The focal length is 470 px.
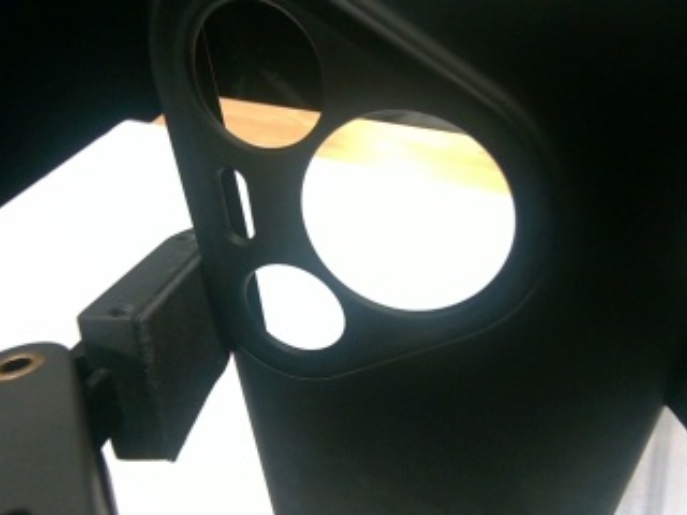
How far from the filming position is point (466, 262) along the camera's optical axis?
0.342 meters

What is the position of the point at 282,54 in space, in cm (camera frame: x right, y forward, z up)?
(-20.4, 161.0, 69.1)

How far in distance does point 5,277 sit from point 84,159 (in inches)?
7.15

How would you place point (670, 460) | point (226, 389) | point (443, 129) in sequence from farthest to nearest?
1. point (443, 129)
2. point (226, 389)
3. point (670, 460)

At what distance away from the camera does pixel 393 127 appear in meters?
0.529

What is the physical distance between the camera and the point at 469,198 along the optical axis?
388mm

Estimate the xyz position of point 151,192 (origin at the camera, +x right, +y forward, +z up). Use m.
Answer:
(-0.197, 0.502, 0.068)

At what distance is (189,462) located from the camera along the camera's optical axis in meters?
0.293

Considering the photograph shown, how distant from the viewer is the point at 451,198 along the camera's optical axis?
1.290 ft

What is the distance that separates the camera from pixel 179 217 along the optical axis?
0.462 meters

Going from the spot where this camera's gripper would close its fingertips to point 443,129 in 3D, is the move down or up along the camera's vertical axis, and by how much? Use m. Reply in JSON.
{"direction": "up", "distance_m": 0.146}

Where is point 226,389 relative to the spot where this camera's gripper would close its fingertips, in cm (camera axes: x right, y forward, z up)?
(-9.7, 21.2, -8.3)

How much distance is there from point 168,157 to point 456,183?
0.324m

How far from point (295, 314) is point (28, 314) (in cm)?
24.3

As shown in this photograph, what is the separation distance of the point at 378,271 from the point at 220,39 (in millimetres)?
1443

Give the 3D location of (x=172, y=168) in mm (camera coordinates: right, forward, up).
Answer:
(-184, 524, 97)

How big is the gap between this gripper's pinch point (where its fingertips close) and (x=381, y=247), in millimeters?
265

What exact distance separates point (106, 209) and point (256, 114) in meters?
0.225

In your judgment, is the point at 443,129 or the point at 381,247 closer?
the point at 381,247

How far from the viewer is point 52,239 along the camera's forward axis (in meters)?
0.487

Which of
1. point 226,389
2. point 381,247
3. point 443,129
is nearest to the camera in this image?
point 226,389

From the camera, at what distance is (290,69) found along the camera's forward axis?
5.359 ft

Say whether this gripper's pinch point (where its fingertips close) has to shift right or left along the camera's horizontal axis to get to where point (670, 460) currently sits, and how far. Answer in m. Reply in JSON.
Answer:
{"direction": "right", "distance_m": 0.145}

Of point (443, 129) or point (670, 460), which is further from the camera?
point (443, 129)

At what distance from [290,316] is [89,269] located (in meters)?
0.215

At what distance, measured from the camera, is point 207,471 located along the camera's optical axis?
0.939 ft
